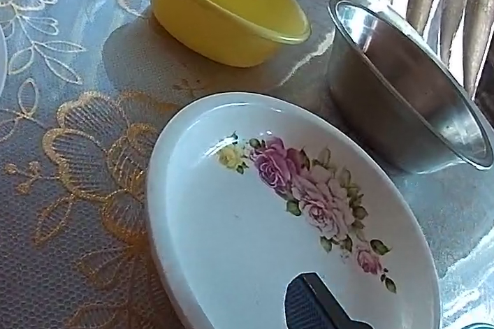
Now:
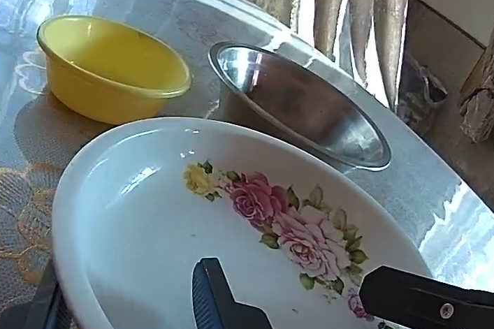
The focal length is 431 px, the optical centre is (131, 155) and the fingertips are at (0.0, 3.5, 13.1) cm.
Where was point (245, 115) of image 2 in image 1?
[361, 79]
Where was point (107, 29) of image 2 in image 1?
out of view
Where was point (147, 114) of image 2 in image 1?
[257, 59]
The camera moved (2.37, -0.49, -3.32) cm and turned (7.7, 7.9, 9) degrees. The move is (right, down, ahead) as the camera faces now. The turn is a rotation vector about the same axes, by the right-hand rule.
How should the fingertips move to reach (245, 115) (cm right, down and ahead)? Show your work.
Same point in image 1: (361, 79)
Lens distortion: too large to triangulate
Estimated depth: about 29.6 cm
Right of the camera: about 8.1 cm
Down from the camera: about -2.8 cm
From the fingertips = (right, down, depth) - fingertips = (8.1, -2.8, 29.6) - (0.0, 3.5, 13.1) = (8.1, -6.3, 16.5) cm
Between the fingers? no
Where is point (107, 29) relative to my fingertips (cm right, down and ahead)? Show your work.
Same point in image 1: out of view, so can't triangulate
Estimated depth: about 34.3 cm
Right of the camera: about -2.0 cm
Down from the camera: about -10.4 cm
From the fingertips = (right, down, depth) - fingertips = (-2.0, -10.4, 34.3) - (0.0, 3.5, 13.1) = (-2.0, -13.9, 21.2) cm
Between the fingers? no
